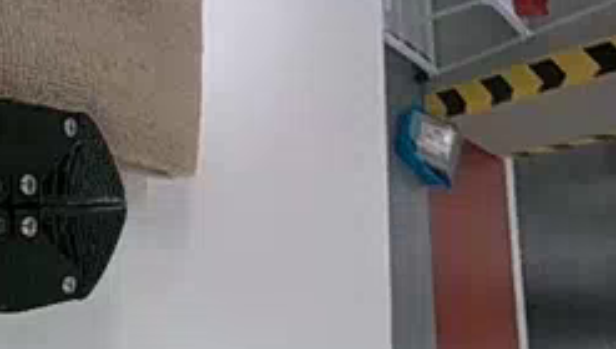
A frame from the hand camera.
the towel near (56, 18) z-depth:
0.23 meters
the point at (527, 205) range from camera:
3.49 meters
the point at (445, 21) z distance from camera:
2.23 meters
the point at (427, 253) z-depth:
2.31 meters
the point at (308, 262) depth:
0.37 meters
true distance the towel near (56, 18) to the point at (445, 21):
2.18 meters
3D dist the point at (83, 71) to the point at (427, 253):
2.19 meters
